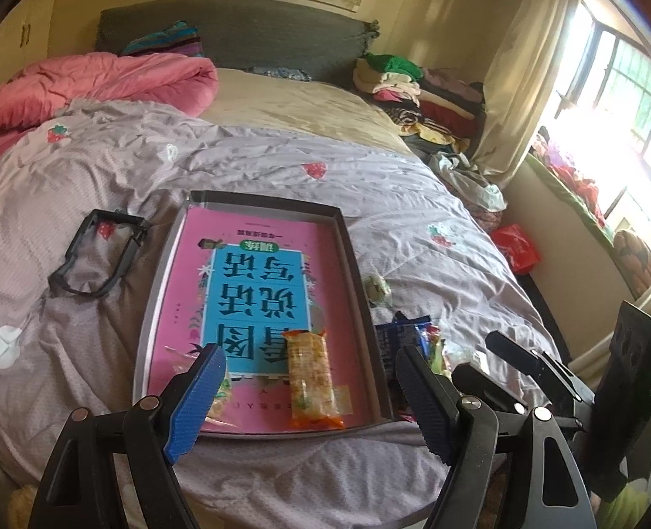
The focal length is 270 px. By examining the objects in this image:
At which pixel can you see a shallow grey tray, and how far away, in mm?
(365, 292), 303 mm

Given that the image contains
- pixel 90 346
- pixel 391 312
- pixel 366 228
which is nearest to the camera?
pixel 90 346

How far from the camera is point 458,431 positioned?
63 mm

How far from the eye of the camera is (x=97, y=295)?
219 mm

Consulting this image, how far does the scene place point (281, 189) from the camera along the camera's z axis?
444 millimetres

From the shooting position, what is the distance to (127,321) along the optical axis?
8.61 inches

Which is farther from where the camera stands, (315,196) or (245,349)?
(315,196)

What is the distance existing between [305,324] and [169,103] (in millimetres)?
705

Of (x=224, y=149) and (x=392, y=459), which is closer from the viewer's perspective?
(x=392, y=459)

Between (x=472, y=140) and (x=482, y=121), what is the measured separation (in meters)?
0.17

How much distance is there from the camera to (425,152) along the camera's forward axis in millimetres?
1591

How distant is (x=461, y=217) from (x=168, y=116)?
74.2 centimetres

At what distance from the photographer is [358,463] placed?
20.2 cm

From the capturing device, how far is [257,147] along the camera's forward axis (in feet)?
1.78

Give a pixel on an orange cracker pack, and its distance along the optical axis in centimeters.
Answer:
(312,379), 22.5 centimeters

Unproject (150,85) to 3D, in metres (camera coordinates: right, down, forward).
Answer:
(-0.522, -0.560, 0.556)

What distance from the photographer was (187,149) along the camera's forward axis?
45.9 cm

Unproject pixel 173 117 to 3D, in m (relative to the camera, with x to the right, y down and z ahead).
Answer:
(-0.332, -0.332, 0.464)

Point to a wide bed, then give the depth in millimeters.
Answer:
(240,170), 466 millimeters

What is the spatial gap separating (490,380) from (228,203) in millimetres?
371
